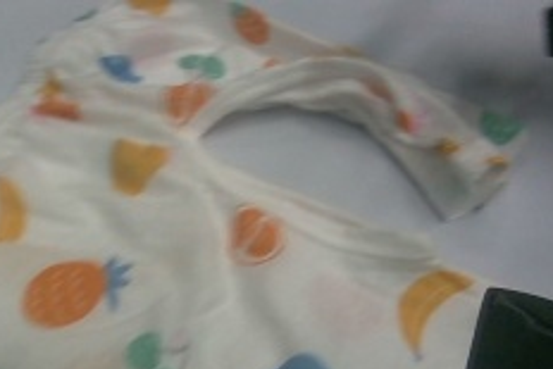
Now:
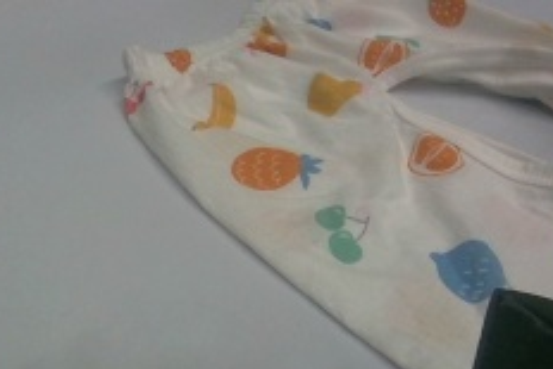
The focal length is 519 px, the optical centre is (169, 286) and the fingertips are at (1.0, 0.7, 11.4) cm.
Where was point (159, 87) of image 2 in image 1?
out of view
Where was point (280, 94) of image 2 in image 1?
[78, 168]
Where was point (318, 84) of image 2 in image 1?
[119, 154]
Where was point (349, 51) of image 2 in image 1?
[149, 102]
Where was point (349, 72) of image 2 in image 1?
[152, 132]
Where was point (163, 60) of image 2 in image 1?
out of view
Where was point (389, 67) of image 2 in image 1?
[198, 111]
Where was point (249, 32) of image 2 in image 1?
[34, 88]
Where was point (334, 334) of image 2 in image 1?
out of view
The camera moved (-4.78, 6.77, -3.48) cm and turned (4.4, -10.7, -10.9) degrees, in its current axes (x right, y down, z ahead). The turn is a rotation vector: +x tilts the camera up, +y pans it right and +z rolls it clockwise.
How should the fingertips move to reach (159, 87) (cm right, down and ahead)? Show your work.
Same point in image 1: out of view, so can't triangulate
Depth by eye ≈ 26.9 cm
Right of the camera = (x - centre x) × depth / focal length = (159 - 169) × 26.9 / 519 = -0.5 cm
Down from the camera = (y - centre y) × depth / focal length = (87 - 286) × 26.9 / 519 = -10.3 cm
From the fingertips = (right, down, depth) - fingertips = (-0.5, -10.3, 26.9) - (1.0, 0.7, 11.4) = (-1.5, -11.0, 15.5) cm
Would closing now pinch that exact spot? no
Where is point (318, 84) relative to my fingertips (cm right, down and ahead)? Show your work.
Same point in image 1: (119, 154)
Lens distortion: small
Without the rotation = (119, 154) rotated by (-4.4, 10.7, 10.9) degrees = (238, 197)
Parallax in y = 197 - 84 = 113 px
Pixels from centre = 197 - 286 = -89 px
Depth = (focal length × move down - pixels from centre × move ahead) / parallax = (519 × 6.77 - (-89) × (-3.48)) / 113 = (3513.63 - 309.72) / 113 = 3203.91 / 113 = 28.4 cm
Right of the camera = (x - centre x) × depth / focal length = (318 - 169) × 28.4 / 519 = 8.2 cm
Down from the camera = (y - centre y) × depth / focal length = (84 - 286) × 28.4 / 519 = -11.1 cm
From the fingertips = (right, down, depth) - fingertips = (8.2, -11.1, 28.4) - (1.0, 0.7, 11.4) = (7.2, -11.8, 17.0) cm
Would closing now pinch that exact spot? no
